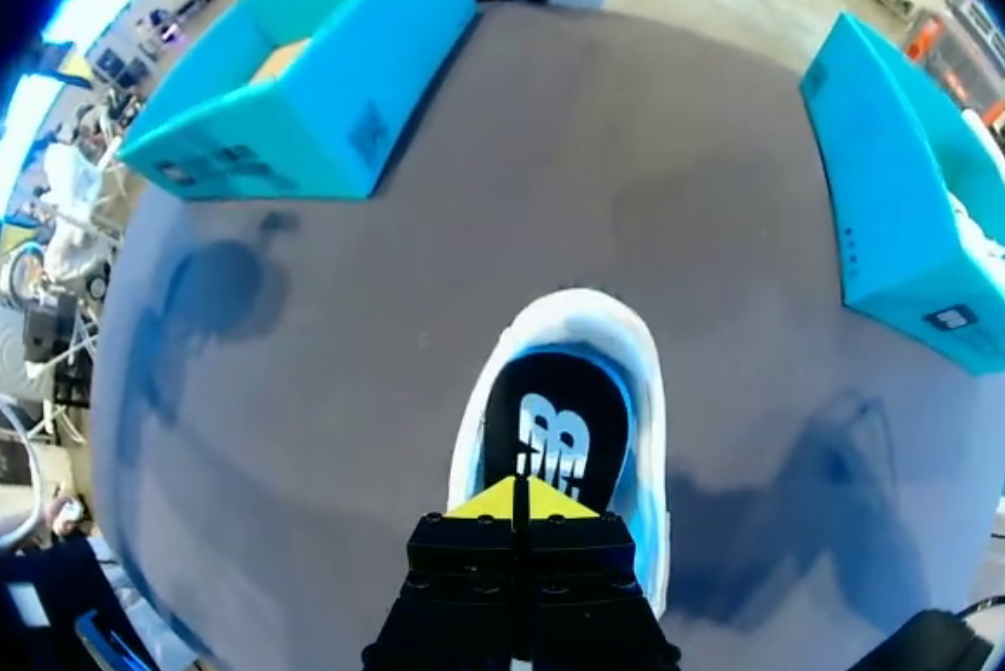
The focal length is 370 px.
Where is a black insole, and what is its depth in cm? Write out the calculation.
Pixel: (555, 416)
Edges: (485, 411), (627, 442)
Apparent span = √((627 - 485)² + (442 - 411)²) = 145 px
Actual span ≈ 5.7 cm
Distance from the camera = focal length · actual span / apparent span = 370 · 5.7 / 145 = 14.5 cm
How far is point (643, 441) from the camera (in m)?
0.134
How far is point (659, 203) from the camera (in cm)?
24.4
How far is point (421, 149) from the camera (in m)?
0.269
